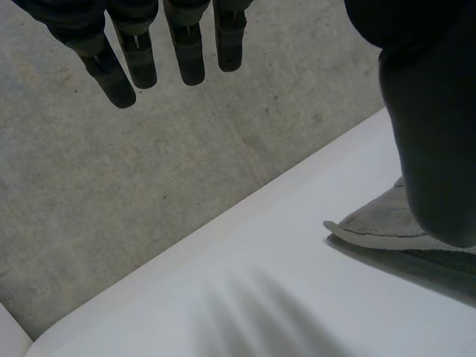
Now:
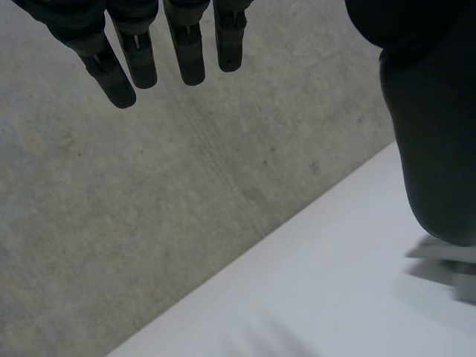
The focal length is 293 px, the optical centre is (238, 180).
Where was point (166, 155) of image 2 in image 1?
[166, 96]
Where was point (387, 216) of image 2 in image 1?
[388, 159]
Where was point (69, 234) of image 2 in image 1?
[67, 172]
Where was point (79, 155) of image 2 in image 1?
[76, 91]
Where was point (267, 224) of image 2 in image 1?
[266, 173]
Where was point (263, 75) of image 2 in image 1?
[270, 17]
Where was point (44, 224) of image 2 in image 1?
[41, 160]
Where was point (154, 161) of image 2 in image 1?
[153, 102]
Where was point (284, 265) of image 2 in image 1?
[282, 206]
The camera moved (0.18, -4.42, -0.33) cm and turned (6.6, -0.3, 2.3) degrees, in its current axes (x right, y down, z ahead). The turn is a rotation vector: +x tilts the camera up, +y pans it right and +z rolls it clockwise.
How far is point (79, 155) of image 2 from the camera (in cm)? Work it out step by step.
In image 1: (76, 91)
Lens distortion: small
With the camera's turn undone = (76, 91) rotated by (-6.6, 0.3, -2.3) degrees = (80, 133)
Shift in y = 133 - 155 = -22 px
Pixels from centre = 133 - 180 = -47 px
Depth = (focal length * move down - pixels from centre * move ahead) / shift = (293 * (-4.42) - (-47) * (-0.33)) / (-22) = (-1295.06 - 15.51) / (-22) = -1310.57 / (-22) = 59.6 cm
